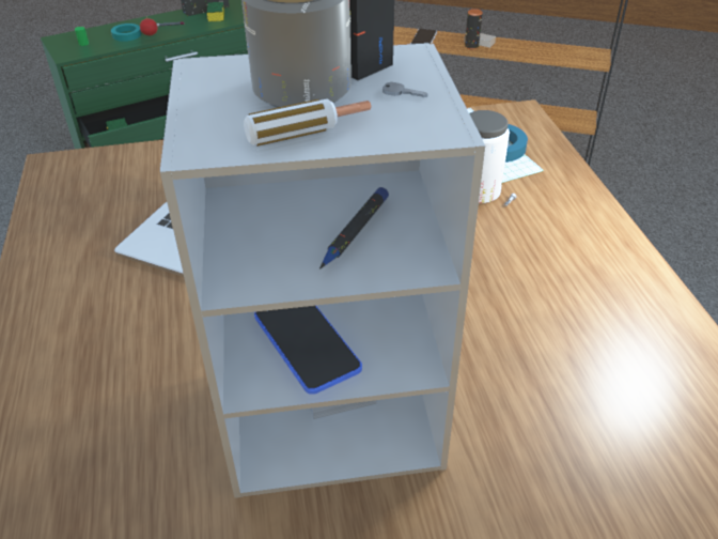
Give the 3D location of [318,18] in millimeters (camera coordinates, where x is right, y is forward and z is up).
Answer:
(-32, 577, 200)

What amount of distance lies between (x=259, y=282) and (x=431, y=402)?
1.062ft

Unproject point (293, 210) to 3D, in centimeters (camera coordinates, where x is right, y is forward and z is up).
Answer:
(-7.0, 77.6, 6.4)

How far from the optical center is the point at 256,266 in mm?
706

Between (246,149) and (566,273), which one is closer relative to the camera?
(246,149)

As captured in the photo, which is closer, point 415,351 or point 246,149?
point 246,149

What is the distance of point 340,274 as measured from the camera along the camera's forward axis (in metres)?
0.697

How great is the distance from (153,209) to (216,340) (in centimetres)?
61.1

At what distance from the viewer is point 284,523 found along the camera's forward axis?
838 millimetres

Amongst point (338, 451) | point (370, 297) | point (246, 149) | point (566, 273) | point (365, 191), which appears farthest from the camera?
point (566, 273)

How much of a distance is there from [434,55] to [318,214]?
0.201 m

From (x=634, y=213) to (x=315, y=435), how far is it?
2.178 meters

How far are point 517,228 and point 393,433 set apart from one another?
1.612 feet

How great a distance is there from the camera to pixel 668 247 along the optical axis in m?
2.588

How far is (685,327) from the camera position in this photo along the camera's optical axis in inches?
41.93

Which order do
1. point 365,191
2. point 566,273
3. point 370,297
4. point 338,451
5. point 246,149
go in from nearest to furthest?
point 246,149 < point 370,297 < point 365,191 < point 338,451 < point 566,273

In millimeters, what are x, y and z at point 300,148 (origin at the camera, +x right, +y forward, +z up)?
(-47, 586, 98)

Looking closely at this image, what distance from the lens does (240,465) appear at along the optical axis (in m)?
0.888

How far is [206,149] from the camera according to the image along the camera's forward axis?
0.585m

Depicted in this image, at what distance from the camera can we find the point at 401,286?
683 mm

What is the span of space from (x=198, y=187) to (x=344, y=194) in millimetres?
159

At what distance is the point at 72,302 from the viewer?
1123mm
